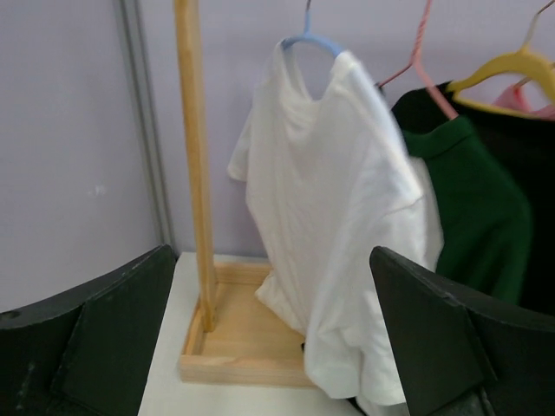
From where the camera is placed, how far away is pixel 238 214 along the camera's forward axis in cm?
75.2

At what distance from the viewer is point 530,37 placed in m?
0.54

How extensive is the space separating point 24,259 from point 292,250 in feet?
1.14

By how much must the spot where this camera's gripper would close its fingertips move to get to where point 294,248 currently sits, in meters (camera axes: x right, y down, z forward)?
(0.026, 0.038, 0.371)

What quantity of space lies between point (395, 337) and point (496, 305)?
0.04 m

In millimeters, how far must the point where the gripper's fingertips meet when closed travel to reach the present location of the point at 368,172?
152

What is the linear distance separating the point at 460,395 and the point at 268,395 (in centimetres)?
51.1

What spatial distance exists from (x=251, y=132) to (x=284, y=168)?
122mm

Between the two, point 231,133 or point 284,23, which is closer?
point 284,23

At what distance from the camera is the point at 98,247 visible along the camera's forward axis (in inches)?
20.53

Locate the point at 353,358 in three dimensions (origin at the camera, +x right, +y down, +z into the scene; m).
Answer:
(0.088, 0.174, 0.397)

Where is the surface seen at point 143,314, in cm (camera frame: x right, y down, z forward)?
(-4.6, 3.5, 11.4)

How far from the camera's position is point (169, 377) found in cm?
54.2

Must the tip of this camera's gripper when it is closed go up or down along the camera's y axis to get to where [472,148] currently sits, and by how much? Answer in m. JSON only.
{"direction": "up", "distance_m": 0.075}

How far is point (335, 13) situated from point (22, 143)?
1.548 feet

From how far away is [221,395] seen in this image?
521 mm

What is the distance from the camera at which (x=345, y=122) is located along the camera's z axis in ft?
1.00

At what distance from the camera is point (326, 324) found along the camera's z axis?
377 mm

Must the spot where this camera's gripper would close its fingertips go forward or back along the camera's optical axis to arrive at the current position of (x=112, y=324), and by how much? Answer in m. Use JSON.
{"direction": "back", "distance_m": 0.057}

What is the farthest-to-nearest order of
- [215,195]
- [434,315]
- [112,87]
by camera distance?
[215,195] > [112,87] > [434,315]

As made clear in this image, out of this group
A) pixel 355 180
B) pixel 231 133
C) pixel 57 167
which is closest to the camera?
pixel 355 180

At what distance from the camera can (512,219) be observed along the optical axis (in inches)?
10.17

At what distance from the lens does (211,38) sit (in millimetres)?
561

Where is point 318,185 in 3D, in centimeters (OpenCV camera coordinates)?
(4.6, -3.0, 39.4)

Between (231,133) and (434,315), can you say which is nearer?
(434,315)

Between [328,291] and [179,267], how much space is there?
19.55 inches
